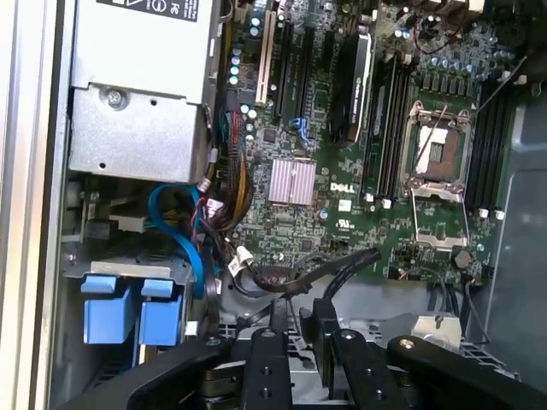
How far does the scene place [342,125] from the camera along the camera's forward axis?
0.925 feet

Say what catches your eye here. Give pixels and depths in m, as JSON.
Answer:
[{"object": "motherboard", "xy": [299, 128], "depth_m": 0.325}]

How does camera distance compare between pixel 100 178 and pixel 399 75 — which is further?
pixel 399 75

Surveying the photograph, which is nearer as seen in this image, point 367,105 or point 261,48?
point 367,105

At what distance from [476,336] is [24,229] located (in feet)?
1.423

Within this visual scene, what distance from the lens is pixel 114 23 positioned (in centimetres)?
17.0

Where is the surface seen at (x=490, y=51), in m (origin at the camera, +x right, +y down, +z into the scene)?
(0.231, -0.168, 0.357)

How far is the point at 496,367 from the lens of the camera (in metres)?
0.323

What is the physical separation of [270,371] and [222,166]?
247 mm

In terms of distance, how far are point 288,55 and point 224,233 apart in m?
0.181

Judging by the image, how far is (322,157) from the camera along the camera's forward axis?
341mm

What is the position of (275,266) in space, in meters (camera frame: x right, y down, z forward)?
(0.002, 0.059, 0.341)

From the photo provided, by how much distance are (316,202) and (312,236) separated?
35 mm

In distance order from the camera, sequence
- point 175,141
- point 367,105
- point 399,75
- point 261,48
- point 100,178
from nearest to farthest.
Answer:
point 175,141 → point 100,178 → point 367,105 → point 261,48 → point 399,75

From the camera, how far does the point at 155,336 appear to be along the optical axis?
19.7 centimetres

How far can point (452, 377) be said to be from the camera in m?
0.093

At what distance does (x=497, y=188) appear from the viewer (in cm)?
37.3

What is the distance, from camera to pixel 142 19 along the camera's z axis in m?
0.172
